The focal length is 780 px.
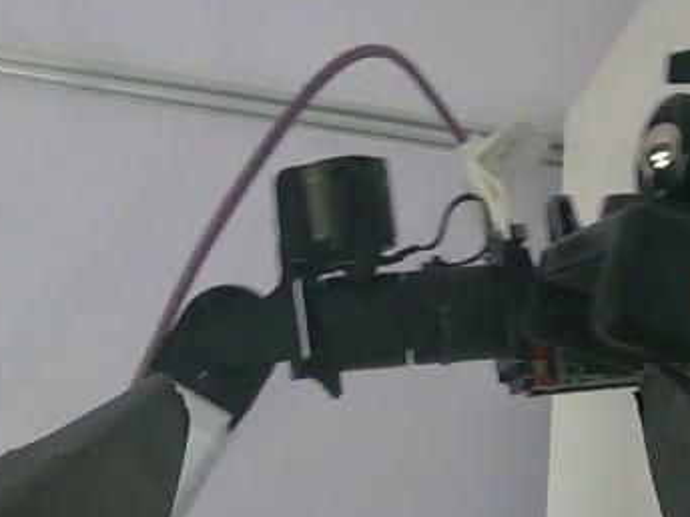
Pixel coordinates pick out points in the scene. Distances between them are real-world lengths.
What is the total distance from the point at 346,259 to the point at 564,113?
51.8 cm

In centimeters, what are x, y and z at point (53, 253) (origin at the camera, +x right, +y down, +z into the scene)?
(-31.4, -0.4, 88.1)

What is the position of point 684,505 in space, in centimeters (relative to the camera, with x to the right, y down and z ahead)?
(5.5, 4.0, 12.0)

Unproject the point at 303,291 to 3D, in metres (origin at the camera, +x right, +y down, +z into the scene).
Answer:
(-0.022, 0.019, 0.442)

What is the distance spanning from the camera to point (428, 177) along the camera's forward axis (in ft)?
3.069

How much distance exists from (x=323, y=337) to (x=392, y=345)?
3.8 centimetres

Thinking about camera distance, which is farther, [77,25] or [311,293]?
[77,25]

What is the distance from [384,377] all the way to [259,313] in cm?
44.6

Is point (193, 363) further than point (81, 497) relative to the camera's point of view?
Yes

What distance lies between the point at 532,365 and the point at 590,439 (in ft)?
0.943

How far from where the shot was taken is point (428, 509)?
0.817 m

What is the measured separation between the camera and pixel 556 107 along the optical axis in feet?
2.821

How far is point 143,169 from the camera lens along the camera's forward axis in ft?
3.010

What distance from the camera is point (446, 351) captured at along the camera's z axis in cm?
43.6

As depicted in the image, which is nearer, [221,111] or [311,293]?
[311,293]

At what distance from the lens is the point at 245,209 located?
2.989ft

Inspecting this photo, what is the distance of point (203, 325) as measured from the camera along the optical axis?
430 mm

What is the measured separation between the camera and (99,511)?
0.364 ft

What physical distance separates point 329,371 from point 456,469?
442mm

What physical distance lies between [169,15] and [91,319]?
32.7cm

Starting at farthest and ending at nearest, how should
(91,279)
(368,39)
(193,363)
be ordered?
(91,279)
(368,39)
(193,363)

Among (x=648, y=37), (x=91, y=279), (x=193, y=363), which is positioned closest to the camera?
(x=193, y=363)

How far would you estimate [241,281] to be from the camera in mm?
885
